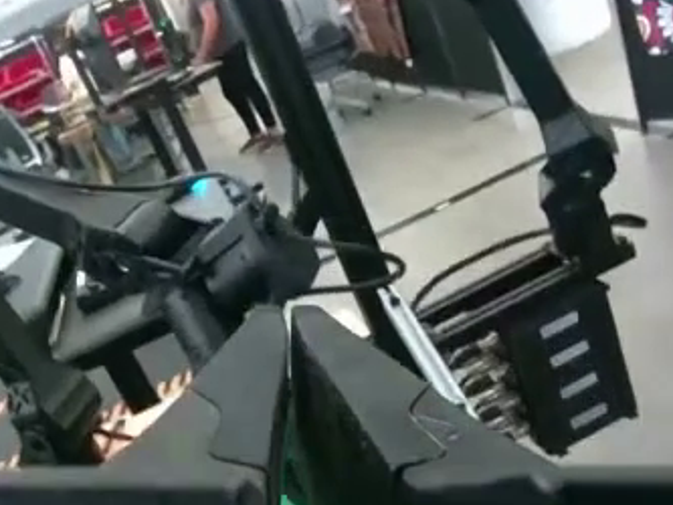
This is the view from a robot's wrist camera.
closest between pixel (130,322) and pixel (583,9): Pixel (130,322).
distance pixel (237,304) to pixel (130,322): 52 cm.
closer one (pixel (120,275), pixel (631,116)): Pixel (120,275).
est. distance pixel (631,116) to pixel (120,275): 307 cm.
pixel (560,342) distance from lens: 75 cm.
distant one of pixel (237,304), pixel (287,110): Pixel (287,110).
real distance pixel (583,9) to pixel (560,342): 365 cm.
